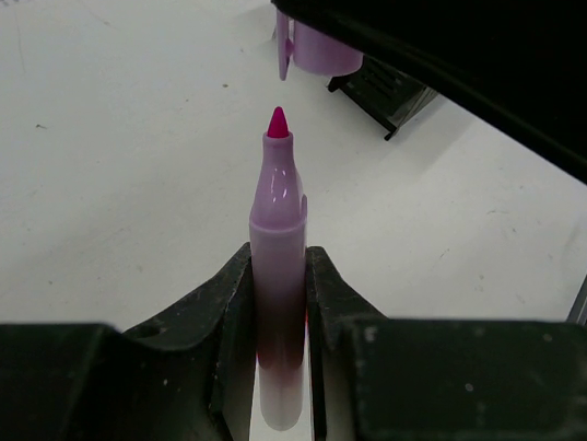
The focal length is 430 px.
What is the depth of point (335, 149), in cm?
52.5
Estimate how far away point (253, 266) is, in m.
0.119
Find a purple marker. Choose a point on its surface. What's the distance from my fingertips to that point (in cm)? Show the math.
Where the fingertips would meet: pixel (284, 255), depth ≈ 14.9 cm
Purple marker: pixel (278, 213), depth ≈ 10.2 cm
Forward = object depth - fingertip depth = 10.2 - 14.9 = -4.7 cm
Right of the fingertips ≈ 0.0 cm
Down from the fingertips ≈ -1.5 cm
Total distance = √(forward² + right² + down²) = √((-4.7)² + 0.0² + (-1.5)²) = 4.9 cm
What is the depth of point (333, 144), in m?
0.528
